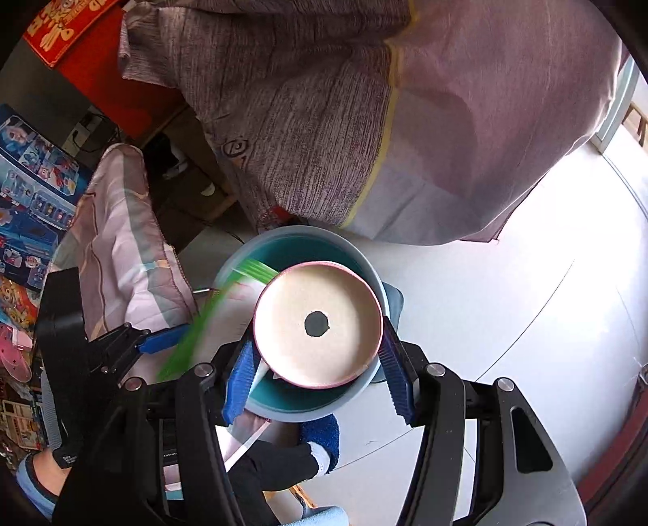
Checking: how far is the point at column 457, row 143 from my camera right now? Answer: 12in
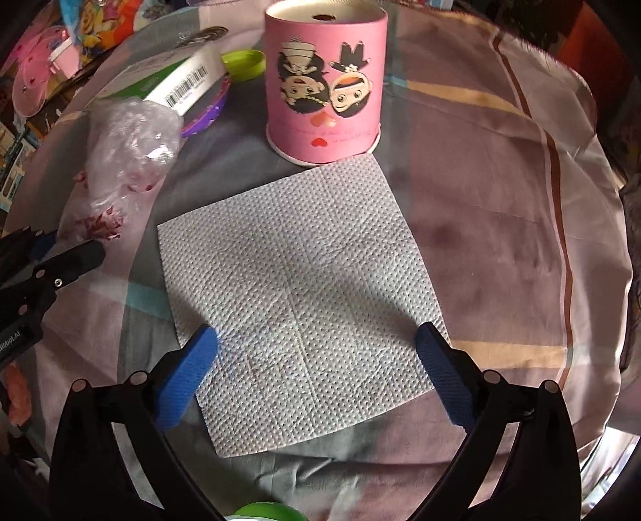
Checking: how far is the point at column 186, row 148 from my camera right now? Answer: 6in
